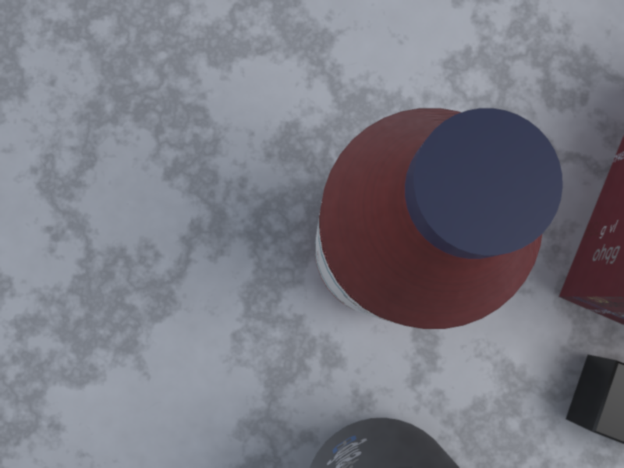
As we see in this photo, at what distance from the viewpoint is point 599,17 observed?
1.166 ft

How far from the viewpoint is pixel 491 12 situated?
1.165 ft

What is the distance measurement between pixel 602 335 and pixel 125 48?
11.01 inches

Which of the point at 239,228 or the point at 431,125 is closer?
the point at 431,125

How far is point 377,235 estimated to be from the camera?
0.174m

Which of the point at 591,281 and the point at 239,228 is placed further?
the point at 239,228

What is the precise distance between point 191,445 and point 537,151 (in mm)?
252

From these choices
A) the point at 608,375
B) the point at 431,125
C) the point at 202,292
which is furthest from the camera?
the point at 202,292

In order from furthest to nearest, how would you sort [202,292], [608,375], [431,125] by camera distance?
[202,292]
[608,375]
[431,125]

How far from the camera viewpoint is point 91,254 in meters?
0.343

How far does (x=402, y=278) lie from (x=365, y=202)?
0.022m

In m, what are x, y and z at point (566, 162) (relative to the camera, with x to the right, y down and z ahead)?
(0.129, -0.036, 0.348)

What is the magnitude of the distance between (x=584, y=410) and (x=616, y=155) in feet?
0.417

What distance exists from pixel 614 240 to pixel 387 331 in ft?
0.369

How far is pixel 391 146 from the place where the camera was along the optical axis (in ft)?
0.587

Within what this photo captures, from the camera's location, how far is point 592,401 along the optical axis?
1.033 feet

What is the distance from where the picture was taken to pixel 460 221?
0.451 ft

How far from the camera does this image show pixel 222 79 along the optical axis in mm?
351

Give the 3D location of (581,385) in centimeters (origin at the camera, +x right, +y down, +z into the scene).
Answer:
(13.0, 7.3, 33.2)

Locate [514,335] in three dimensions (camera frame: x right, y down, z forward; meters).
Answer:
(0.100, 0.050, 0.340)

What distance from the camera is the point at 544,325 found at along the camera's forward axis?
34.1 cm

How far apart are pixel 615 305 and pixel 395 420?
11.2 cm

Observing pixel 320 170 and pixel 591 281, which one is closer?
pixel 591 281
